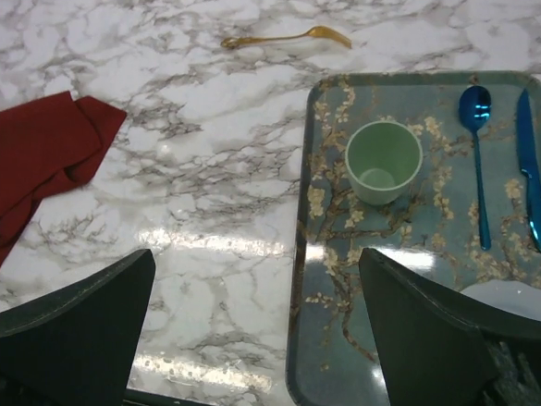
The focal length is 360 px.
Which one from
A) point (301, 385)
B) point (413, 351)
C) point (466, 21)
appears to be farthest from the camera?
point (466, 21)

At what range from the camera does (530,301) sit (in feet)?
1.30

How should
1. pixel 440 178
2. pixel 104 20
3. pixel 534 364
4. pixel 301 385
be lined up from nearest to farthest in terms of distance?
1. pixel 534 364
2. pixel 301 385
3. pixel 440 178
4. pixel 104 20

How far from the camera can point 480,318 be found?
7.6cm

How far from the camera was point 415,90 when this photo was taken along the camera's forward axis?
0.51 meters

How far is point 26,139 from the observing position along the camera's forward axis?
0.60m

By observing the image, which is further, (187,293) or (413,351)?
(187,293)

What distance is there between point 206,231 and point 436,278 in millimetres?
306

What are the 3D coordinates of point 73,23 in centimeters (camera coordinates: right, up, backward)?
(-36.1, 32.9, -66.4)

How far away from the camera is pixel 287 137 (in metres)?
0.53

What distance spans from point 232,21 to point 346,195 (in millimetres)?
350

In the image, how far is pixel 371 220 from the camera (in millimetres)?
468

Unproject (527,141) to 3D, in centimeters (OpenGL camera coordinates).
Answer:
(32.4, 7.7, -45.5)

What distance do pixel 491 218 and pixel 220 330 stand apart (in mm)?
370

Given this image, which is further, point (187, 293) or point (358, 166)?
point (187, 293)

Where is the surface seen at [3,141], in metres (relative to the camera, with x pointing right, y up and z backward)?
(-0.443, 0.101, -0.596)

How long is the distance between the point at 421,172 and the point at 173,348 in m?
0.40

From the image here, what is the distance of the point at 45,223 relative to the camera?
1.853 feet

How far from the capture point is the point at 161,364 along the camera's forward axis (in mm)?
477

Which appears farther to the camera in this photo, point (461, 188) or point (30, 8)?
point (30, 8)

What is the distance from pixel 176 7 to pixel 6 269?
1.676ft

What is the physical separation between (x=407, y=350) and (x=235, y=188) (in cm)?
43.7

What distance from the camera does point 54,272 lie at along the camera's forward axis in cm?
54.0
